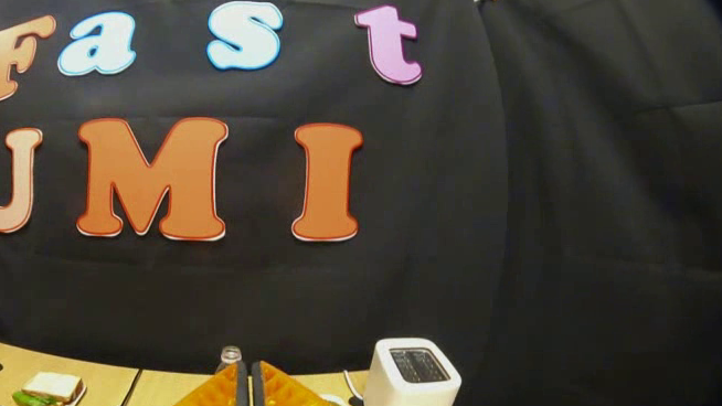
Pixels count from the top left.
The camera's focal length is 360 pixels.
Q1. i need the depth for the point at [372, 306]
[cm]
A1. I'd say 85.1 cm.

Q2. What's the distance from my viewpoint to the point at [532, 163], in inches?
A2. Looks like 36.2 in.

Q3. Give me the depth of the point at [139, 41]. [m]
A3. That's 0.655 m.

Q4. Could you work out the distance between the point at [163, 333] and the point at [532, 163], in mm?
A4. Roughly 1081 mm.

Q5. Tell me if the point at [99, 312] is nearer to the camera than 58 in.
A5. Yes.

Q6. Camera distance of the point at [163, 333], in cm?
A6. 67.4 cm.

